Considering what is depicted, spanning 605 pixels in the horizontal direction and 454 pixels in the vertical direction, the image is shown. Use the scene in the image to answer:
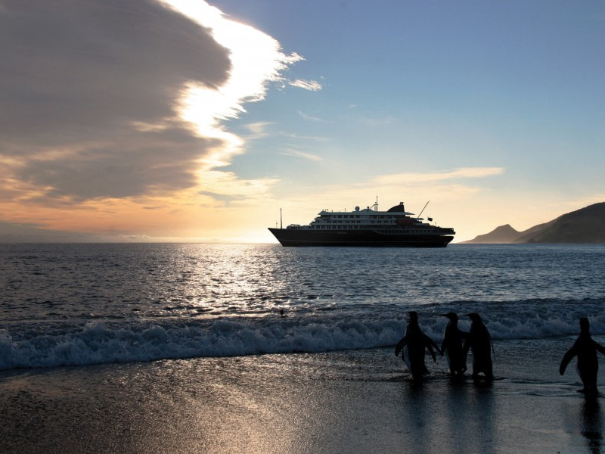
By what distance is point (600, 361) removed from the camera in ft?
32.4

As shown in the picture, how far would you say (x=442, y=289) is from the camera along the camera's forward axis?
3026cm

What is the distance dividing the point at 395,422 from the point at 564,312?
14191 millimetres

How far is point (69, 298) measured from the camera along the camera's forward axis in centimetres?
2569

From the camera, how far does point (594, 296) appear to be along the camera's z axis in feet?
79.8

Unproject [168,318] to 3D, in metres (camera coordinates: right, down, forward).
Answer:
(-4.93, 3.39, 16.41)

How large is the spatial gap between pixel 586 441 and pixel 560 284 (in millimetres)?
31650

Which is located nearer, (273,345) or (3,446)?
(3,446)

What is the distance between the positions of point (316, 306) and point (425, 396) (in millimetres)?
14936

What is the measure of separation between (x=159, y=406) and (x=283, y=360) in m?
3.94

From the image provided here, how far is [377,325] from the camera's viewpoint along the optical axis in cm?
1374

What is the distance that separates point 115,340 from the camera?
1130cm

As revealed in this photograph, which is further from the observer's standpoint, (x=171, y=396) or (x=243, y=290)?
(x=243, y=290)

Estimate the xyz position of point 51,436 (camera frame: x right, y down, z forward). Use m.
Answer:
(-3.30, 2.76, 5.87)

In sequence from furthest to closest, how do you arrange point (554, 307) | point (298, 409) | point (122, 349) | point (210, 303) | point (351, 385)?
point (210, 303), point (554, 307), point (122, 349), point (351, 385), point (298, 409)

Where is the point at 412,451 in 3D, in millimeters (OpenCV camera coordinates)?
(1291, 2635, 5218)

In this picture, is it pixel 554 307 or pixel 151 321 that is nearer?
pixel 151 321

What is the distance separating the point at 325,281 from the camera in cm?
3664

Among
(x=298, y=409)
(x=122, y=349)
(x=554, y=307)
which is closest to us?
(x=298, y=409)

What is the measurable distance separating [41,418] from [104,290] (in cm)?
2538

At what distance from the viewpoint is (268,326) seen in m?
13.9

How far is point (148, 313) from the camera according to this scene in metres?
20.6

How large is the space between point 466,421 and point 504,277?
38.1 meters
